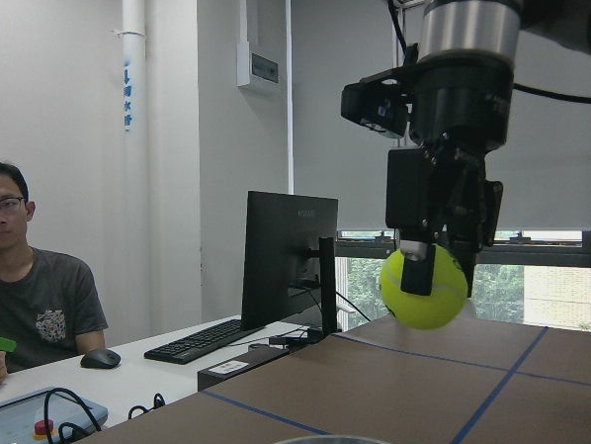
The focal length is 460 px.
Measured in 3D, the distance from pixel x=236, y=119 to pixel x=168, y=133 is 39 centimeters.
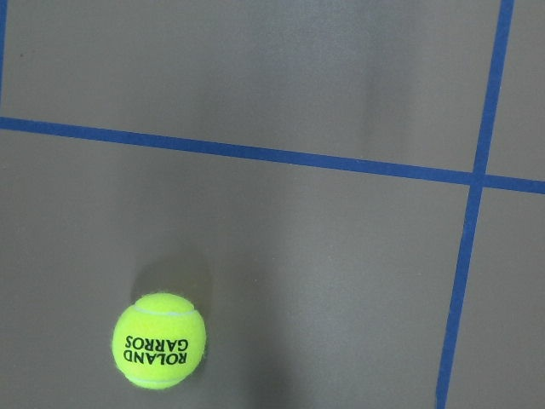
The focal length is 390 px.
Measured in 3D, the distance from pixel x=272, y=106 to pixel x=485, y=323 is 25 centimeters.
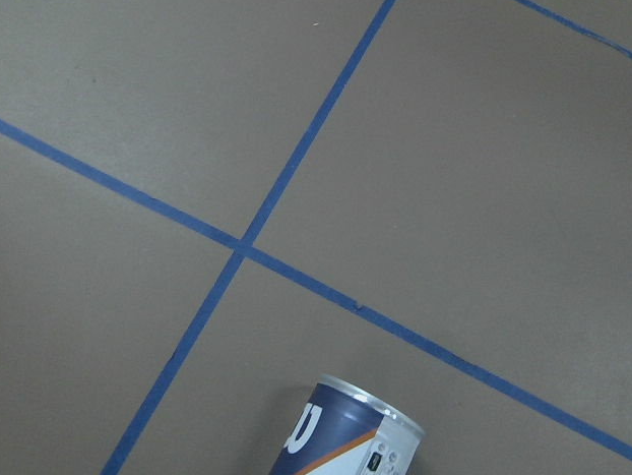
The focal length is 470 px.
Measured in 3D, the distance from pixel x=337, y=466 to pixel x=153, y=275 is 19 centimeters.
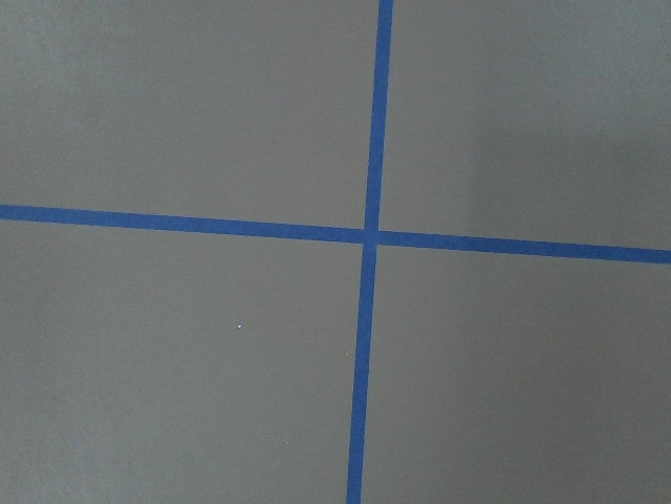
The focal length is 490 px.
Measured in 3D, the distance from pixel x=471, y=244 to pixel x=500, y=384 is 10 centimeters.
